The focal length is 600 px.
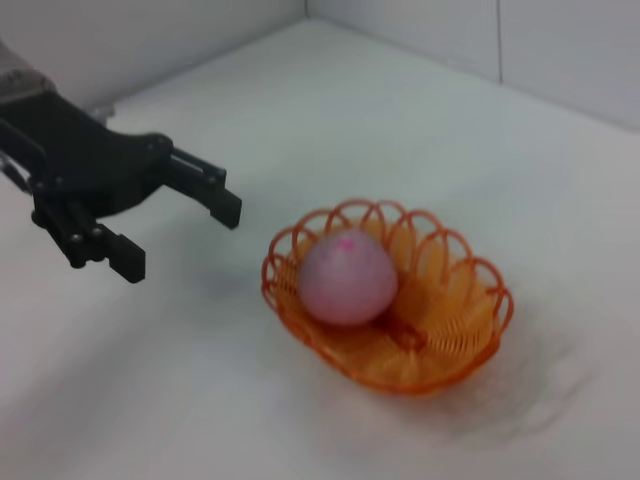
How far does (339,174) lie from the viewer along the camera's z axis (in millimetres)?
587

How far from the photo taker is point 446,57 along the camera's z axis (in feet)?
2.232

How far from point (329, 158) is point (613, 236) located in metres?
0.279

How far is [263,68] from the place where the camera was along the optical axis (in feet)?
2.765

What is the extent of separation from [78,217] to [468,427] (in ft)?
0.812

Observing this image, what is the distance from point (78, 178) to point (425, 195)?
29.4 centimetres

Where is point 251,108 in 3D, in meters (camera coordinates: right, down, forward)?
(-0.093, -0.164, 0.748)

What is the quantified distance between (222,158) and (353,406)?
373 mm

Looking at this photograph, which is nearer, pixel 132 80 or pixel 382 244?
pixel 382 244

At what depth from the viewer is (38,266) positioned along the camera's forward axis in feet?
1.891

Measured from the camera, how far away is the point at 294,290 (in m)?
0.445

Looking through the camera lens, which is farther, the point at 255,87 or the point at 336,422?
the point at 255,87

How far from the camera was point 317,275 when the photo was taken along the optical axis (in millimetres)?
408

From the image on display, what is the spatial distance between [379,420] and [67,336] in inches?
10.61

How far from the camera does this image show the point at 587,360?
14.34 inches

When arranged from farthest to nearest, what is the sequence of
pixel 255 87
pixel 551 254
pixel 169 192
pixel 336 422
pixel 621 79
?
pixel 255 87
pixel 169 192
pixel 621 79
pixel 551 254
pixel 336 422

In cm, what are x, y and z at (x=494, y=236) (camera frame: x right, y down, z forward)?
(12.9, -0.4, 46.8)

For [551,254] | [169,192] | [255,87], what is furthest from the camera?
[255,87]

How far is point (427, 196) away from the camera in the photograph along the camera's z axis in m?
0.526

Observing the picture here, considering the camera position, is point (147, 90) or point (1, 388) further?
point (147, 90)

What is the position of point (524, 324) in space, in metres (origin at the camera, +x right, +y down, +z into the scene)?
(0.129, 0.054, 0.396)

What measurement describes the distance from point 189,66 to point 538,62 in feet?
1.707

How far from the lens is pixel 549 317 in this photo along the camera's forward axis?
0.396 m
